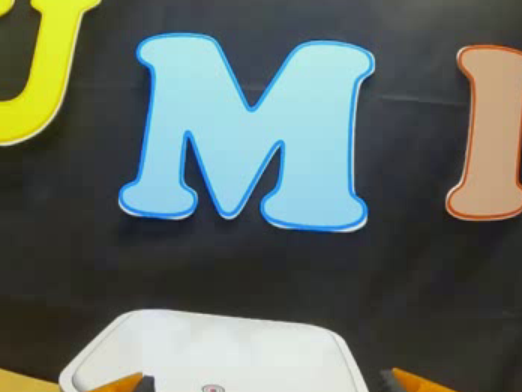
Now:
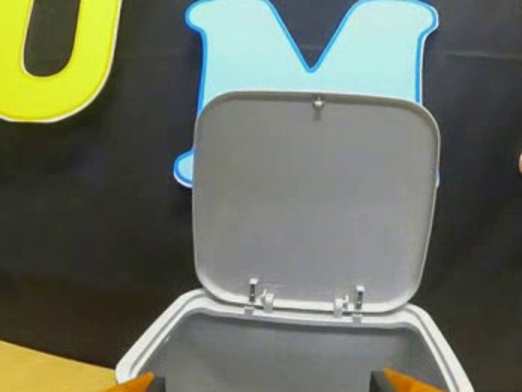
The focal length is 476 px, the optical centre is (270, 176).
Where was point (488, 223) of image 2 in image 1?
[414, 258]
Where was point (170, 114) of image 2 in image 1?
[118, 145]
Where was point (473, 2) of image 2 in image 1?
[410, 47]
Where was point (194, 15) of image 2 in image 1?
[145, 51]
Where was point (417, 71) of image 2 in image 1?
[351, 113]
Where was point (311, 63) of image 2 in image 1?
[252, 103]
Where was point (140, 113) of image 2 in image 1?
[90, 141]
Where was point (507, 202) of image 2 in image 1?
[434, 238]
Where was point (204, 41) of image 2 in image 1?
[153, 76]
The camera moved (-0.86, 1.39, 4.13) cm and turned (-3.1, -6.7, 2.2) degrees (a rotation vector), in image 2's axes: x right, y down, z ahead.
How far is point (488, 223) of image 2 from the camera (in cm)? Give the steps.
Same point in image 1: (414, 258)
Lens distortion: too large to triangulate
Depth by eye: about 60.8 cm
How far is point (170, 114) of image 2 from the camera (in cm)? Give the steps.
Same point in image 1: (118, 145)
Lens distortion: too large to triangulate
Depth by eye: about 63.3 cm
